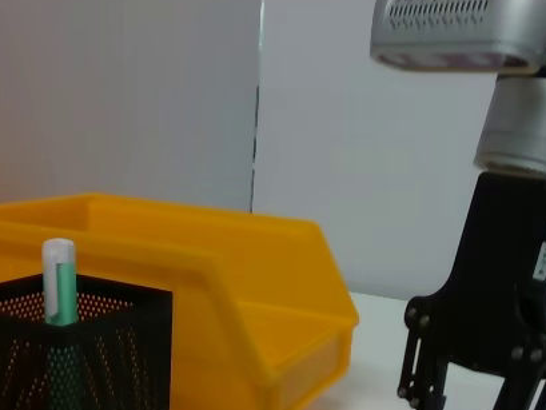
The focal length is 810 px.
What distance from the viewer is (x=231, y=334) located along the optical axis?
1.367 feet

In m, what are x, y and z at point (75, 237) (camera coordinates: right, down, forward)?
(-0.106, 0.018, 0.448)

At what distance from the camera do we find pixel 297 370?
17.70 inches

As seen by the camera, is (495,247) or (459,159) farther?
(459,159)

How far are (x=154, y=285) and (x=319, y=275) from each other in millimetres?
136

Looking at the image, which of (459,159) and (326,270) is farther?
(459,159)

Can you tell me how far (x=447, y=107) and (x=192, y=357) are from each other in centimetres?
49.2

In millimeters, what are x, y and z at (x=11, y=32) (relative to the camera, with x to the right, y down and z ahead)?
(-175, -115, 567)

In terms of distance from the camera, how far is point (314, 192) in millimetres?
894

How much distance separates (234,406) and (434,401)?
0.365ft

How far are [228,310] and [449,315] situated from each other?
0.118 metres

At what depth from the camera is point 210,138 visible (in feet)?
2.698

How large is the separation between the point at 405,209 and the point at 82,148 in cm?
36.2

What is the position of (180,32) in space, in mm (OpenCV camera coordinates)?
(-83, -156, 752)

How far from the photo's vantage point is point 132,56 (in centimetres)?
69.1

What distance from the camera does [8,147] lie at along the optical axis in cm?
57.6

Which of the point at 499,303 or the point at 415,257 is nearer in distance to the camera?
the point at 499,303

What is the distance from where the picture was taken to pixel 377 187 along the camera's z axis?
34.16 inches

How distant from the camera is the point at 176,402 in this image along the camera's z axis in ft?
1.446

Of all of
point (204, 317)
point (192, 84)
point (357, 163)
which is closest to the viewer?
point (204, 317)

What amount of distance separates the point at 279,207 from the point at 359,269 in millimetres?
113

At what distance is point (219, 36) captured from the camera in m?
0.815

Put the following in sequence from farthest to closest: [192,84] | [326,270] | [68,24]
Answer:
[192,84], [68,24], [326,270]
